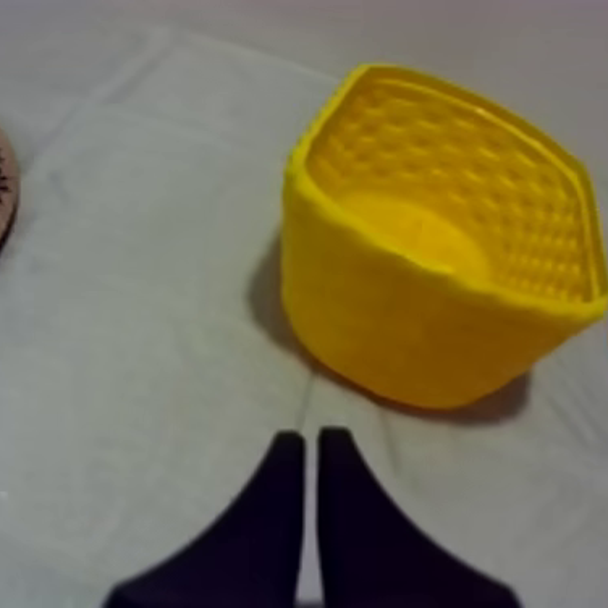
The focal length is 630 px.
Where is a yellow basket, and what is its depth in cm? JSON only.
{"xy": [445, 274], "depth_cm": 26.7}
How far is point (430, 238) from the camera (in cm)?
46.2
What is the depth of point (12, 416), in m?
0.267
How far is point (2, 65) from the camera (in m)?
0.463
